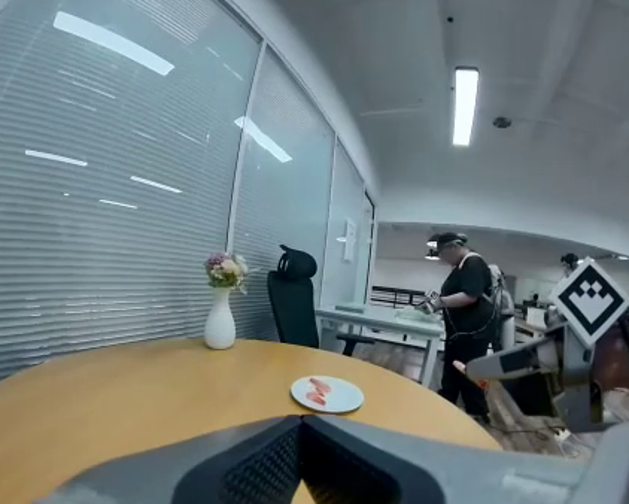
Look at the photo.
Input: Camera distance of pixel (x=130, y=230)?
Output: ~0.60 m
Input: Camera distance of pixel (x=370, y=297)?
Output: ~3.80 m
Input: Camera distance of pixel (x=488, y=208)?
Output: ~3.19 m
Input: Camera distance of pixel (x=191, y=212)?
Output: ~0.81 m
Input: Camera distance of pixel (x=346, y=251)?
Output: ~2.51 m
